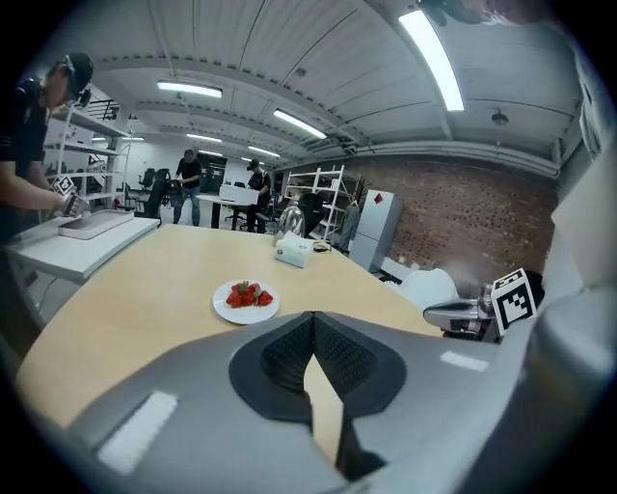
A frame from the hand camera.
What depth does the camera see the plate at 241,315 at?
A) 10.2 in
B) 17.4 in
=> A)
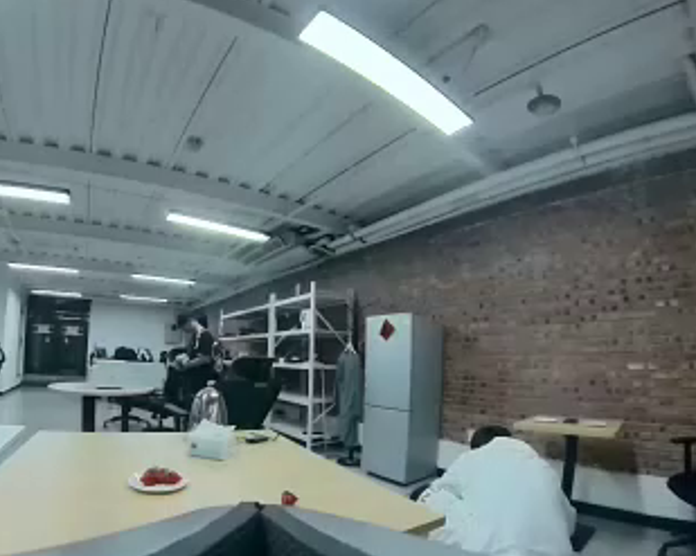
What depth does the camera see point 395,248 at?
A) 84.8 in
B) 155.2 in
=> B)
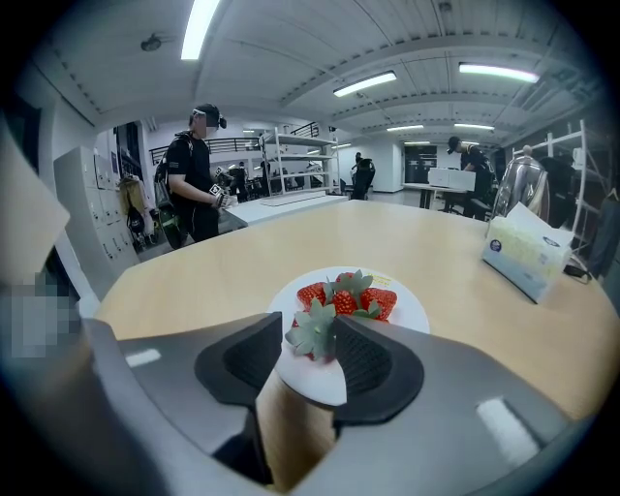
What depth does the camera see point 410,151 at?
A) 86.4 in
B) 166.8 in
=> B)
